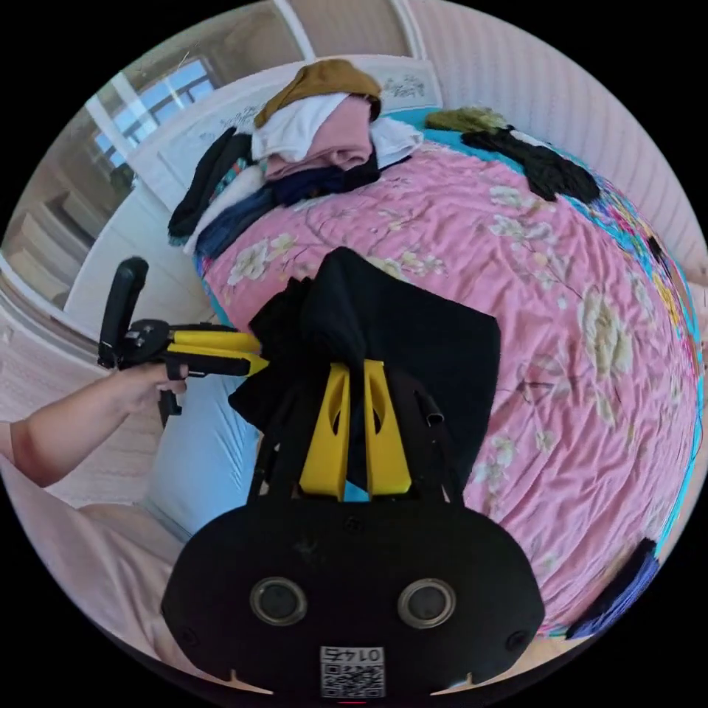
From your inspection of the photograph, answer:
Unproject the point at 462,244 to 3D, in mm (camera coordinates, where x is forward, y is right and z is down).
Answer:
(320, 207, -217)

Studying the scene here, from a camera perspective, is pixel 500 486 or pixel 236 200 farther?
pixel 236 200

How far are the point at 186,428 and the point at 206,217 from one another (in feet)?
1.844

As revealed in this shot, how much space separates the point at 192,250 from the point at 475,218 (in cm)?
76.3

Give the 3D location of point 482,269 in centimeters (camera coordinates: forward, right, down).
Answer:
(29.7, 22.6, -15.7)

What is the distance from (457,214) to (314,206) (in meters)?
0.351

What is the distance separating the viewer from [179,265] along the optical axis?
962 mm

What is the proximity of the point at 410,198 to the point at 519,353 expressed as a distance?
40.7cm

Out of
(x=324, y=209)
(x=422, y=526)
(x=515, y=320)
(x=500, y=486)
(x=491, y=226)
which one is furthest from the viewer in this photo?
(x=324, y=209)

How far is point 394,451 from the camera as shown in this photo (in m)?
0.069

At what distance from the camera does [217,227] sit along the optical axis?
1.533 feet

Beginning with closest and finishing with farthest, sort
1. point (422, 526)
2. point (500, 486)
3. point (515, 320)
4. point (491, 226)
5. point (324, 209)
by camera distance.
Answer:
point (422, 526)
point (500, 486)
point (515, 320)
point (491, 226)
point (324, 209)

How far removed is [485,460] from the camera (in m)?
0.213

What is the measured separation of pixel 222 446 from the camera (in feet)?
1.052

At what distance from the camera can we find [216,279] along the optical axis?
0.480 metres

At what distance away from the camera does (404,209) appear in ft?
1.228

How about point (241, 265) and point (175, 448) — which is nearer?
point (175, 448)

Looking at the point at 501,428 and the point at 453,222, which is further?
the point at 453,222

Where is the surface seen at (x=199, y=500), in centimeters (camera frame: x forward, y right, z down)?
(24.4, -25.6, 23.4)

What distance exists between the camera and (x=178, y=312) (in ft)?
3.778

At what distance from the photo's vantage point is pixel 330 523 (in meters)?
0.044

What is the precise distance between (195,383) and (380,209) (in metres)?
0.542

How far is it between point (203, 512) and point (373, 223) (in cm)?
62.2
